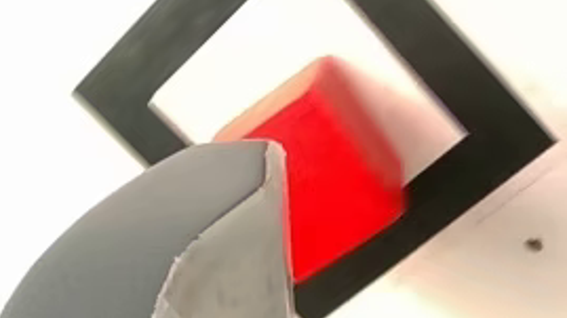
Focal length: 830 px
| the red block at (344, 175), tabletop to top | 0.044 metres |
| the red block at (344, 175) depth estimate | 0.201 metres |
